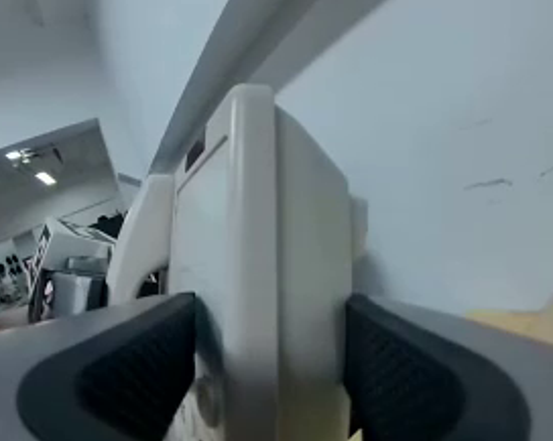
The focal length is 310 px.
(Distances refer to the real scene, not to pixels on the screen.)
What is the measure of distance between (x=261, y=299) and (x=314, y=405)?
4.0 centimetres

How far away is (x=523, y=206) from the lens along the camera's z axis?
0.405 m

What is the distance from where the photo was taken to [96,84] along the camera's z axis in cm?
249.6

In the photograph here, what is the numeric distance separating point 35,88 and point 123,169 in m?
1.152

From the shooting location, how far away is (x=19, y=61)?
212.2 centimetres

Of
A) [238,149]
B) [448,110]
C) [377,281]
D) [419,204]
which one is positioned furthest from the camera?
[377,281]

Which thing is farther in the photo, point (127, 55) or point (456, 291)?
point (127, 55)

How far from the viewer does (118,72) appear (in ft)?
6.065

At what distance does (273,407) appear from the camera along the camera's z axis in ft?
0.281

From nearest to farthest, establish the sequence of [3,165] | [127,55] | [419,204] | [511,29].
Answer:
[511,29] < [419,204] < [127,55] < [3,165]

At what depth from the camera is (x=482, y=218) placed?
47.6 cm

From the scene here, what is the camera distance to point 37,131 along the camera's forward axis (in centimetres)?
225.3

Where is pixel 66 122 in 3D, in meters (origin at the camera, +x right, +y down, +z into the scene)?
(-1.931, -0.812, 2.378)

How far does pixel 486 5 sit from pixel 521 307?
51.0 centimetres

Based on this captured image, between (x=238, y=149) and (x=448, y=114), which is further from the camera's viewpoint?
(x=448, y=114)

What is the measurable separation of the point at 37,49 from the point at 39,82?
1.185ft

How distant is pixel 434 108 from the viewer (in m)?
0.454

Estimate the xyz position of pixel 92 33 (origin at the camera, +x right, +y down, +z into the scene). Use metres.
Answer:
(-1.897, -1.809, 2.448)

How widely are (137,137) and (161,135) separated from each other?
92.9cm

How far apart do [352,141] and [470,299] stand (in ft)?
1.363

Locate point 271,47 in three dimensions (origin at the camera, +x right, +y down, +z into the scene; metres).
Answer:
(-0.014, -0.445, 0.712)

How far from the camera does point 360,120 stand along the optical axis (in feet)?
1.962

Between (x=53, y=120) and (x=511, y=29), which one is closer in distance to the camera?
(x=511, y=29)
